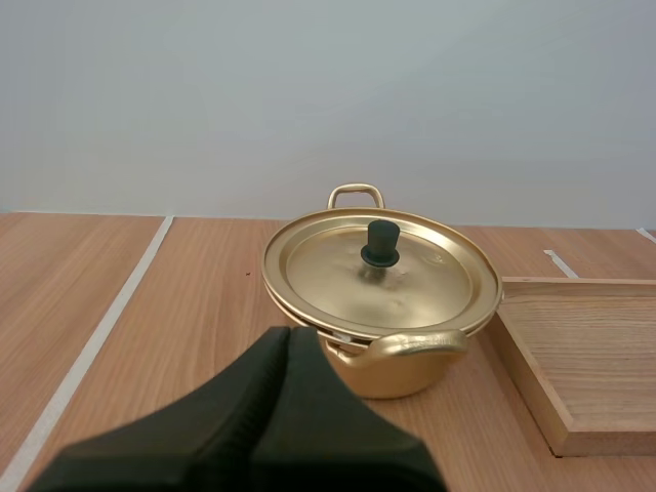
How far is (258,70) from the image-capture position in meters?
0.400

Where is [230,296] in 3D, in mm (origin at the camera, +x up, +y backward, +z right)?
(-46, -358, -94)

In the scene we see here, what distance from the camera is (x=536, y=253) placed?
0.459 m

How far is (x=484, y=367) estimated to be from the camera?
0.305 metres

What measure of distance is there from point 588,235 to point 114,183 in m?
0.585

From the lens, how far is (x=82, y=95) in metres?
0.401

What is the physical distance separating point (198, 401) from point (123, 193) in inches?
17.87

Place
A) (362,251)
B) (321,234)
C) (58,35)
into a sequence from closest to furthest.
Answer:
(362,251)
(321,234)
(58,35)

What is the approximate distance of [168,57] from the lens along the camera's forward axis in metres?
0.388

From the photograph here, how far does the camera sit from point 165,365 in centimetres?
28.5

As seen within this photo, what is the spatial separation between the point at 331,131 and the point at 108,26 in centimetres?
23.5

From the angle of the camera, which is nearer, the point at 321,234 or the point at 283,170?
the point at 321,234

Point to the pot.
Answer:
(395, 363)

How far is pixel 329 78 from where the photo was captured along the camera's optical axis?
40.8 centimetres

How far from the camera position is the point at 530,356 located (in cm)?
28.4

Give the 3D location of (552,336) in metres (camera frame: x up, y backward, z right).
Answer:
(-0.076, -0.326, 0.179)

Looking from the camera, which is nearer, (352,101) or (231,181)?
(352,101)

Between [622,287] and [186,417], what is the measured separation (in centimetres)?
43.0
